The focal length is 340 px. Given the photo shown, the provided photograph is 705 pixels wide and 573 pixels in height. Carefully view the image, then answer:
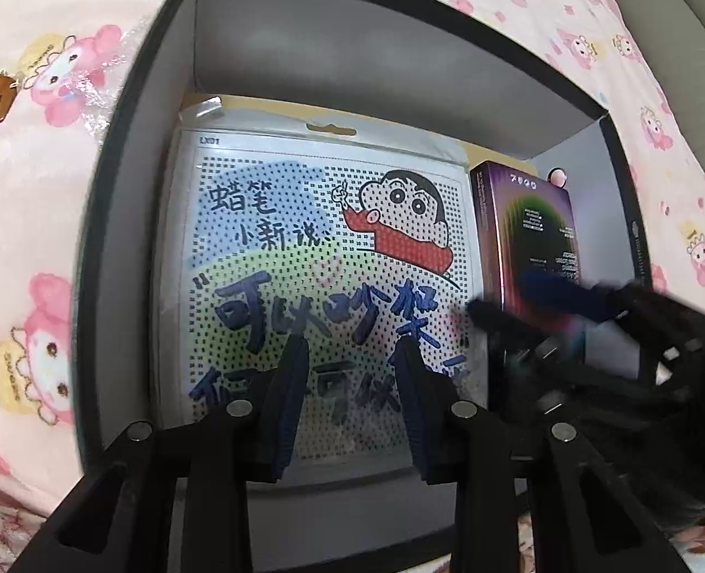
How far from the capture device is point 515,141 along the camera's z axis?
24.1 centimetres

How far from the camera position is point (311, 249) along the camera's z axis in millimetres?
152

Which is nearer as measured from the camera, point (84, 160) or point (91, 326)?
point (91, 326)

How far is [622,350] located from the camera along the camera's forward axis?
0.190 meters

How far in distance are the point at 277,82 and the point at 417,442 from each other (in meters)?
0.199

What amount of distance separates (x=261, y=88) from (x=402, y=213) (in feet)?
0.386

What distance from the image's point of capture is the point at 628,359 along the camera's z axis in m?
0.183

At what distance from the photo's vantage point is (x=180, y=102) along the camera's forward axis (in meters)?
0.140

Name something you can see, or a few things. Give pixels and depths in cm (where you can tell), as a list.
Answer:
- grey padded seat [681, 11]
- cartoon pack [317, 275]: 15.1 cm
- open box [141, 132]
- purple carton [526, 230]: 20.6 cm

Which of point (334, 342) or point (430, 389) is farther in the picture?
point (334, 342)

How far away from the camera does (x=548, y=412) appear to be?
9.8 centimetres

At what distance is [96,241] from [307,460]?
0.124 meters

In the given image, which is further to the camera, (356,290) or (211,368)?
(356,290)

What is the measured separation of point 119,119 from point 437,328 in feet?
0.536

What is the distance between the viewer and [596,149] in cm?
20.4

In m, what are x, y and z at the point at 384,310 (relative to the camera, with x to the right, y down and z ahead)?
(0.015, 0.011, 0.161)

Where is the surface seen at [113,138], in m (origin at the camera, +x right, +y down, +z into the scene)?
(-0.067, -0.039, 0.070)

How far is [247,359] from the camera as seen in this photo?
0.449ft
